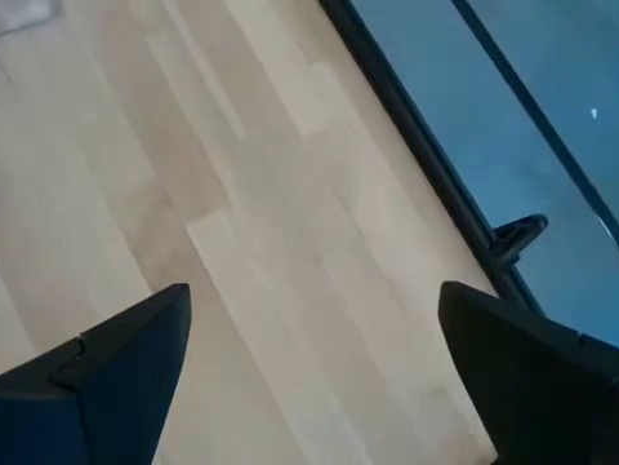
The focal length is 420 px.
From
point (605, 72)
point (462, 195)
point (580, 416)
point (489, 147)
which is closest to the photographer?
point (580, 416)

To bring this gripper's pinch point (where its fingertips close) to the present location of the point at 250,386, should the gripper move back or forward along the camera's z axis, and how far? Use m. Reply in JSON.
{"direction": "forward", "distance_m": 0.229}

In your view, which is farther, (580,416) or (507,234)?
(507,234)

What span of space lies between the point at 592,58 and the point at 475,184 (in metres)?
0.936

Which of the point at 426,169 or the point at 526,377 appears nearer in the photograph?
the point at 526,377

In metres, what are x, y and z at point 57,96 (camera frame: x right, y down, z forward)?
(-0.219, -0.118, 0.346)

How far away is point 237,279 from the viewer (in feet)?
1.169

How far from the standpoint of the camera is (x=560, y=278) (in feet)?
5.055

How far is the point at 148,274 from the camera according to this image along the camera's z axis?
0.335 metres

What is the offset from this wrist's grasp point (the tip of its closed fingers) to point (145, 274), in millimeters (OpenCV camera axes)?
(-138, 16, 224)

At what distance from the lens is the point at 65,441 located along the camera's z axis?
54 mm

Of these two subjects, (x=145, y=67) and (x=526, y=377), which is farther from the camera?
(x=145, y=67)

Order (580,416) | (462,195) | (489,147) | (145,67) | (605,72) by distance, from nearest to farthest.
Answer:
(580,416) → (145,67) → (462,195) → (489,147) → (605,72)

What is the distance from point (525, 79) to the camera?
174.0 cm

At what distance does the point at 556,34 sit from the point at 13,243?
2200 millimetres

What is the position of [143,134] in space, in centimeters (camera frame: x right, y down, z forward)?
(-14.7, -8.7, 36.1)

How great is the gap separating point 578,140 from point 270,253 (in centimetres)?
180.6

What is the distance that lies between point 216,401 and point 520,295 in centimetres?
30.2

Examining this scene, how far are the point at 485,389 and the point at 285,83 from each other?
1.243 feet

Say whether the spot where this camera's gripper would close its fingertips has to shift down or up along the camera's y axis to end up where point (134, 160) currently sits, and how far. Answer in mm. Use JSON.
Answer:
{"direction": "up", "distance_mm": 80}

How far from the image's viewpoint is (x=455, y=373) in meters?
0.396

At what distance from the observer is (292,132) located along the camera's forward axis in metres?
0.406

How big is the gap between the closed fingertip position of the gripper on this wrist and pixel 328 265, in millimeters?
275

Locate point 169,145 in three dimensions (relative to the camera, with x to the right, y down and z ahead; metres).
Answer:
(-0.126, -0.078, 0.366)

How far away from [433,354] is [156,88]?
0.354 metres

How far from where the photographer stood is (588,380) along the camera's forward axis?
65mm

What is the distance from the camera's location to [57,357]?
0.211 feet
